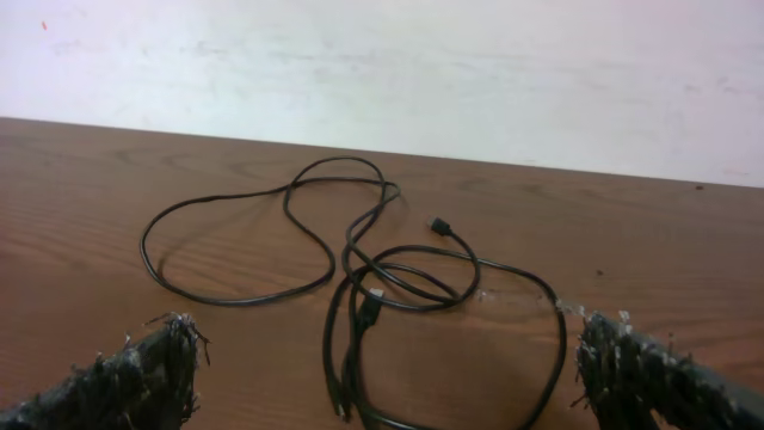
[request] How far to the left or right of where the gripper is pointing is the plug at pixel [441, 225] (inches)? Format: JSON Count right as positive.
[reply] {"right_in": 2.6}
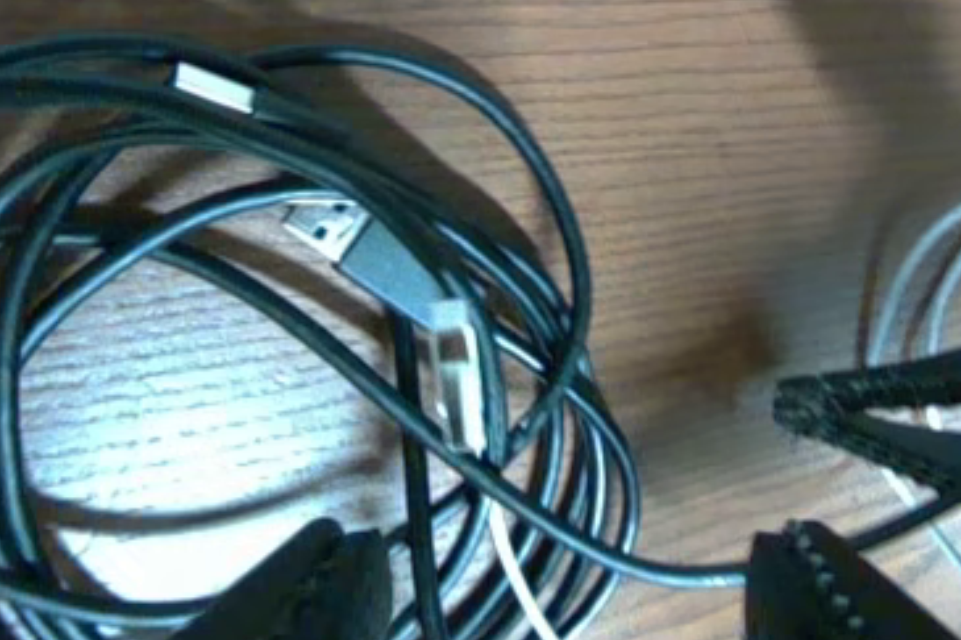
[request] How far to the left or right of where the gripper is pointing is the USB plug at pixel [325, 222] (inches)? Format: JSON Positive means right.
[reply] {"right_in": -1.8}
